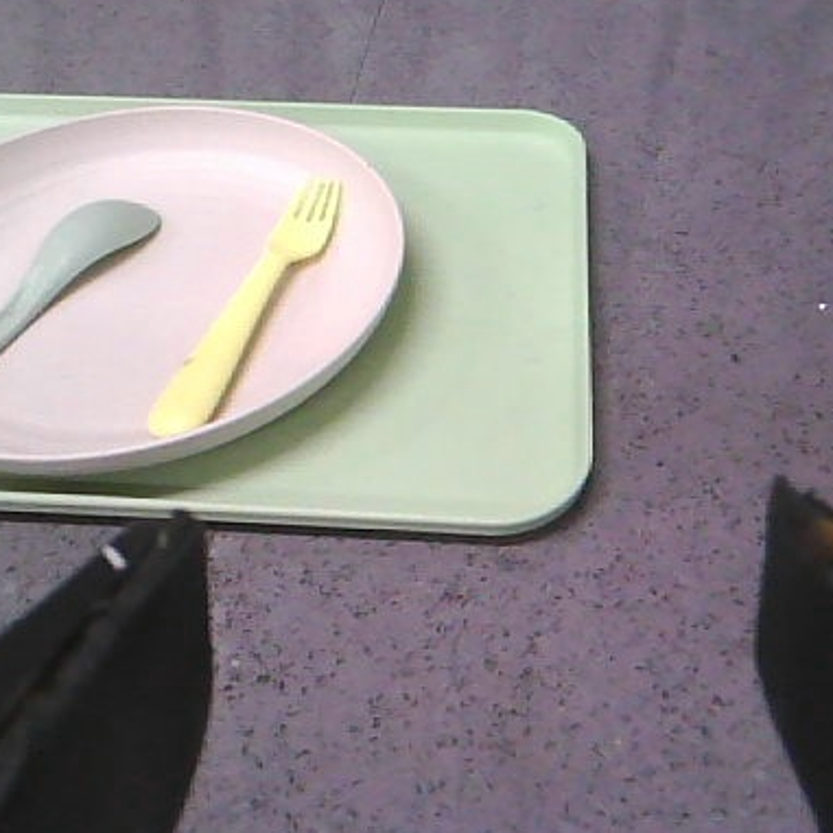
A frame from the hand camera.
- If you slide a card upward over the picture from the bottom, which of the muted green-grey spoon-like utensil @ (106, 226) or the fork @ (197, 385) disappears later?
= the muted green-grey spoon-like utensil
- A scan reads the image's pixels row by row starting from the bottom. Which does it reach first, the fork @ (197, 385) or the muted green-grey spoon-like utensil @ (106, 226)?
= the fork
